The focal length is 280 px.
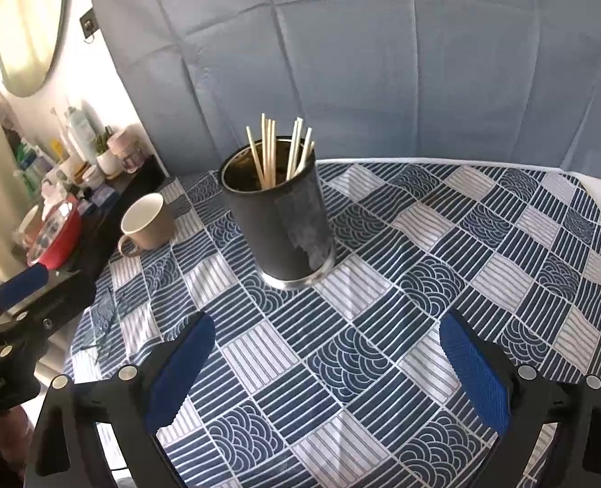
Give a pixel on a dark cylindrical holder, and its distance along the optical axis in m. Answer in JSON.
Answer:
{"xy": [284, 224], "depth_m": 0.290}

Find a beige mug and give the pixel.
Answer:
[145, 224]

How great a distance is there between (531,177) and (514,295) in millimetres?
280

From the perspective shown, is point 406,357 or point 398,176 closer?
point 406,357

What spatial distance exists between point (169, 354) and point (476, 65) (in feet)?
1.64

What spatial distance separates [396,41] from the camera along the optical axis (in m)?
0.32

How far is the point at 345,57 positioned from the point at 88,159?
0.69 m

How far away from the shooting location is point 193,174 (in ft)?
2.06

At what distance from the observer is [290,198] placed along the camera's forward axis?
0.27 meters

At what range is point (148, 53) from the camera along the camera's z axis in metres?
0.39

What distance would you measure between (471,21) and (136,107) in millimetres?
679

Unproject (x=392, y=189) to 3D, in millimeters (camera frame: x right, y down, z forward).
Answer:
(157, -94, 456)

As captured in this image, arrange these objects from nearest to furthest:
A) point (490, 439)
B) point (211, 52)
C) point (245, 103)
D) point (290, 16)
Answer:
point (490, 439) < point (290, 16) < point (211, 52) < point (245, 103)

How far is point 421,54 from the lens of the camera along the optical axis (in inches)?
12.76

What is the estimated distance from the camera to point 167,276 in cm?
43.4

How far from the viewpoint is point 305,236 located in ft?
1.03

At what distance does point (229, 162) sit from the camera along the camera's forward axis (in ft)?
1.01

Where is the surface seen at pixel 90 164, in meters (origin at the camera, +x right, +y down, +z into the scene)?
(-0.589, -0.211, 0.589)

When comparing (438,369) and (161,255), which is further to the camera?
(161,255)
